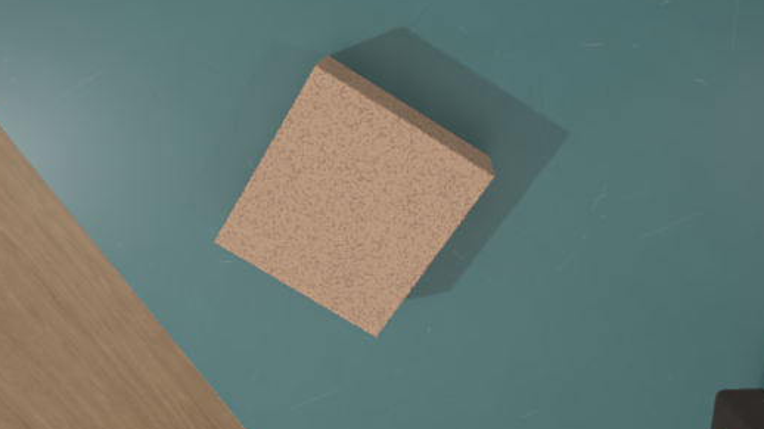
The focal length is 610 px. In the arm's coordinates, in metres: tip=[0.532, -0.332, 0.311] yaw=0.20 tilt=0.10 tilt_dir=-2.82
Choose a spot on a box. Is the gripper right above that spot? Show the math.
Box: pixel (354, 196)
Spot straight below the gripper: (401, 84)
Error right in the image ≈ -0.025 m
Error up in the image ≈ -0.054 m
Image right, in the arm's axes = (cos(yaw), sin(yaw)) = (cos(0.20), sin(0.20)) = (0.980, 0.199)
Image up, in the arm's axes = (-sin(yaw), cos(yaw)) = (-0.199, 0.980)
Move = error right × image right + error up × image up = -0.025 × (0.980, 0.199) + (-0.054) × (-0.199, 0.980) = (-0.014, -0.058) m
Target = tip + move = (0.532, -0.332) + (-0.014, -0.058) = (0.518, -0.390) m
Distance to move = √((-0.014)² + (-0.058)²) = 0.060 m
Lined up (within 0.02 m)? 0.060 ≥ 0.02, so no
